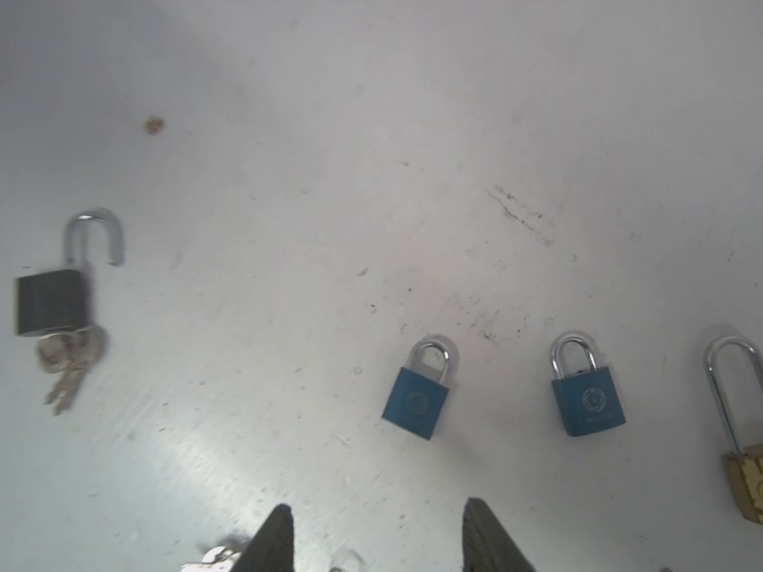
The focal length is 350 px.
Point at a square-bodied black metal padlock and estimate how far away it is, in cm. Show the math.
Location: (54, 300)
Endpoints: (46, 272), (55, 331)
Span in pixels = sqrt((55 - 46)^2 + (331 - 272)^2) = 60 px
Actual span: about 3.0 cm
Distance = focal length * actual span / span in pixels = 350 * 3.0 / 60 = 17.5 cm
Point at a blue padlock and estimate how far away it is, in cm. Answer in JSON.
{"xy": [586, 391], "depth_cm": 15.4}
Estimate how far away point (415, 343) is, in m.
0.17
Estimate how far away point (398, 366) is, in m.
0.17
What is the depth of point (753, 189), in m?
0.17
